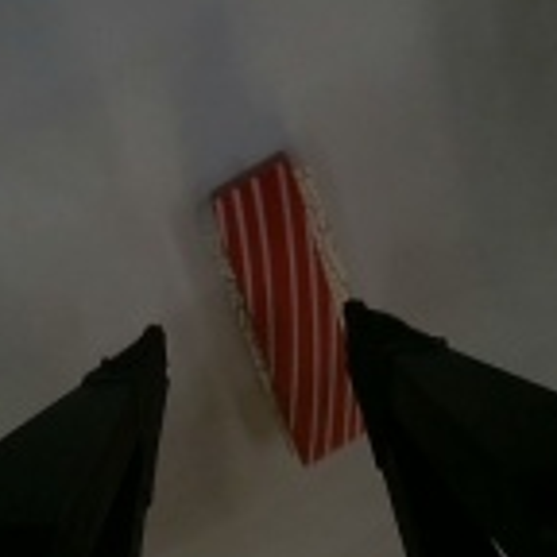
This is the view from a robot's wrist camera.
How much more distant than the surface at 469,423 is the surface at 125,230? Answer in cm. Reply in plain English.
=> My estimate is 12 centimeters.
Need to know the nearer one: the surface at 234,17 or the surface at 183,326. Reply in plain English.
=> the surface at 234,17
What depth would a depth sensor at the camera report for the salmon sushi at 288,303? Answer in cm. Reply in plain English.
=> Looks like 20 centimeters.
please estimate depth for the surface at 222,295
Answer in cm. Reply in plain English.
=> Depth: 23 centimeters.
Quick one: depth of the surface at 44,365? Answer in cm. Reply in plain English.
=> I'd estimate 22 centimeters.
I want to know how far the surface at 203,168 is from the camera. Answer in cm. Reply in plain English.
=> Its depth is about 21 centimeters.
